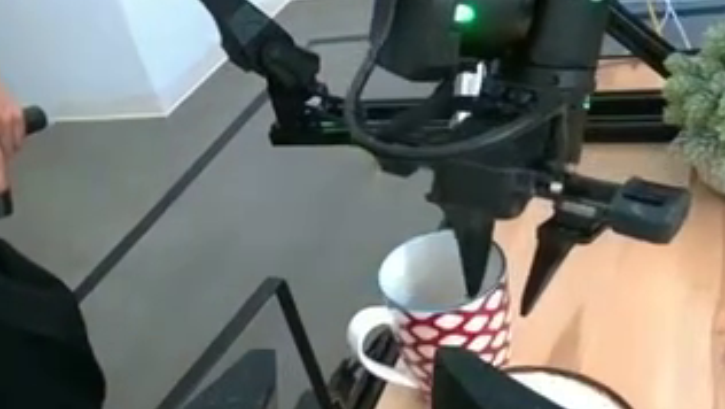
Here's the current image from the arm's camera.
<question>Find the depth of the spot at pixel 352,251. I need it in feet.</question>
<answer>Approximately 7.1 ft.</answer>
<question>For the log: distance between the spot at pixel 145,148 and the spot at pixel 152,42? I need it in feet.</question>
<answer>Approximately 1.6 ft.</answer>
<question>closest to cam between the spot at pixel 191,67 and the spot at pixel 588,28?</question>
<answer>The spot at pixel 588,28.</answer>
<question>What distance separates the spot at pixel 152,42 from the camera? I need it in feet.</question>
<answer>Approximately 10.6 ft.</answer>
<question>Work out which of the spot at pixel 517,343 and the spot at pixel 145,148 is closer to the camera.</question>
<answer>The spot at pixel 517,343.</answer>
